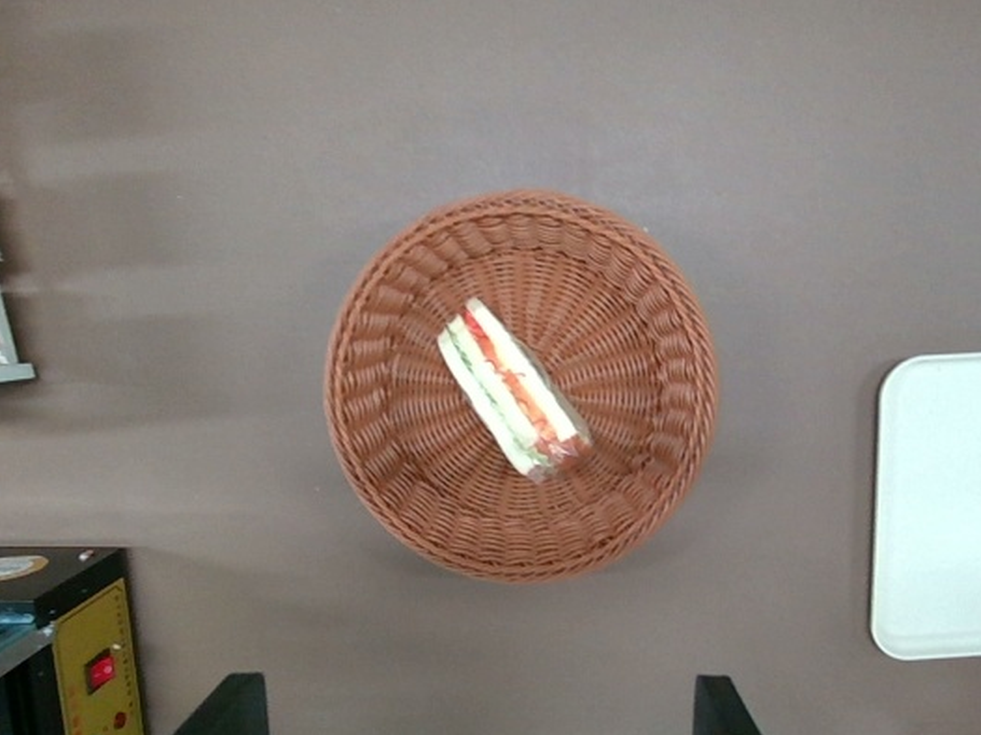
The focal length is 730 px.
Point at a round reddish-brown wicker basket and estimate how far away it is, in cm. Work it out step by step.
Pixel: (579, 284)
Edge pixels: (520, 191), (520, 581)
Size in pixels = 581 - 191 = 390 px
Actual size ~ 29.0 cm
Distance from the camera = focal length * actual size / size in pixels = 730 * 29.0 / 390 = 54.3 cm
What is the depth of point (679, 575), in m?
0.626
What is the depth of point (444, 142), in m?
0.555
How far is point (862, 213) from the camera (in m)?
0.565
